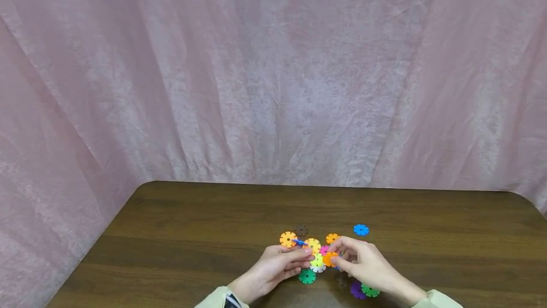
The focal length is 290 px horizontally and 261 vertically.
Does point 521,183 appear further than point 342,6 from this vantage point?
Yes

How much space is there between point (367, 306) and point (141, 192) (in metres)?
0.642

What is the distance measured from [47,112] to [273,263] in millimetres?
502

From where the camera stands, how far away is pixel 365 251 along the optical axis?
46.1cm

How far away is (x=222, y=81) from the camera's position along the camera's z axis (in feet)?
1.970

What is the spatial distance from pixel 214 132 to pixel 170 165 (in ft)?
0.601

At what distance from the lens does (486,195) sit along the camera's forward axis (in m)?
0.707

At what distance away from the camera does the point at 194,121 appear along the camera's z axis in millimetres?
684

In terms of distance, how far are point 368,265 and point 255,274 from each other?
0.183 m

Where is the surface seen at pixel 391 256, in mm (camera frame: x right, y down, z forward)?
(240, 231, 572)

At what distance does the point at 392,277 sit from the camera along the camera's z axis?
428 millimetres

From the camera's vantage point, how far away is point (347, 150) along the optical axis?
26.77 inches

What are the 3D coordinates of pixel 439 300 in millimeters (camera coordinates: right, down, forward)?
(230, 223, 384)

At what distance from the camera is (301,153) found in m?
0.700

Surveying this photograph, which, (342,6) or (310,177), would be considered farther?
(310,177)

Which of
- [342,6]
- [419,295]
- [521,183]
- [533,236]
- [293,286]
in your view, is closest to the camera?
[419,295]

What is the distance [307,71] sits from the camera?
56.0 centimetres

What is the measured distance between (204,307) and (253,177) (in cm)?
40.6

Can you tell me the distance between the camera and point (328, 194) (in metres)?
0.748

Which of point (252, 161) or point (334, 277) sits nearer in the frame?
point (334, 277)

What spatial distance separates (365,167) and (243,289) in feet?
1.408

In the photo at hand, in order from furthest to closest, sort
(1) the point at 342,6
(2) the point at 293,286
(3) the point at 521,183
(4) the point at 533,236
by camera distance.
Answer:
(3) the point at 521,183 → (4) the point at 533,236 → (2) the point at 293,286 → (1) the point at 342,6

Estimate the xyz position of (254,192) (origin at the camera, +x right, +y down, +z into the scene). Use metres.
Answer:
(-0.052, 0.115, 0.776)
